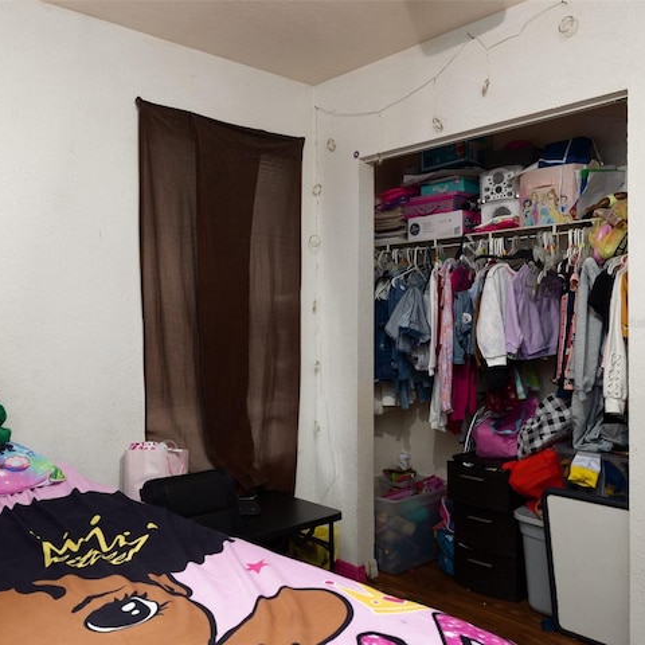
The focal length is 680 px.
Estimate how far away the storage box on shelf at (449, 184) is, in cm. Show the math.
Endpoints: (420, 186), (479, 186)
Physical size ≈ 33.8 cm
Size in the image = 479 - 420 = 59 px
Depth = focal length · physical size / size in the image = 680 · 33.8 / 59 = 389.6 cm
